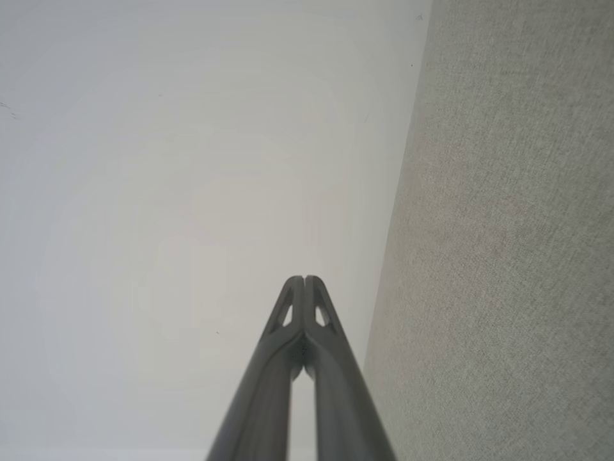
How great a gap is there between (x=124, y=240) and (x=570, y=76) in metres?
0.65

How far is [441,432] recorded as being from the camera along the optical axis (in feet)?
0.85

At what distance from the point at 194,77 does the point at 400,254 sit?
40.6 cm

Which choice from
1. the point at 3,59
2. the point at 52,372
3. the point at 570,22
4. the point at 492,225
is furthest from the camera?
the point at 52,372

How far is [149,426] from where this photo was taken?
2.722ft

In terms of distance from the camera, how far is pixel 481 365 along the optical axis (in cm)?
20.7

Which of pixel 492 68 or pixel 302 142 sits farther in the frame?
pixel 302 142

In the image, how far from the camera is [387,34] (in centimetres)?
48.2

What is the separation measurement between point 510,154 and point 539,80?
0.04 metres

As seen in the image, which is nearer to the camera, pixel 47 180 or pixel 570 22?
pixel 570 22

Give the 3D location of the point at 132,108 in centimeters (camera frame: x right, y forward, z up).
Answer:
(-27.4, 48.5, 19.2)

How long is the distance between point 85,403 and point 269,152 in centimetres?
77.9

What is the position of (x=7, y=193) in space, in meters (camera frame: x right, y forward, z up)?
(-0.524, 0.525, 0.064)

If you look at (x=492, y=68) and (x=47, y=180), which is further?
(x=47, y=180)

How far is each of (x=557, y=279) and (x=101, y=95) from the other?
0.59m

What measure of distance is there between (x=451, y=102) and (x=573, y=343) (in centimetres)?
19.0

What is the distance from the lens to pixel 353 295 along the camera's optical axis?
706 millimetres

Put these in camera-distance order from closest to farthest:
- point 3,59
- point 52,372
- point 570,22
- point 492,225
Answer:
point 570,22 → point 492,225 → point 3,59 → point 52,372

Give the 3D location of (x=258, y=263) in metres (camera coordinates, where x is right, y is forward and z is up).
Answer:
(-0.098, 0.636, -0.067)

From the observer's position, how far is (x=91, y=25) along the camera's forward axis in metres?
0.43

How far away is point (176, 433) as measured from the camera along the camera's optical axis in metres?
0.87

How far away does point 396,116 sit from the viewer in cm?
53.9

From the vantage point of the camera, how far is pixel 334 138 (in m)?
0.55
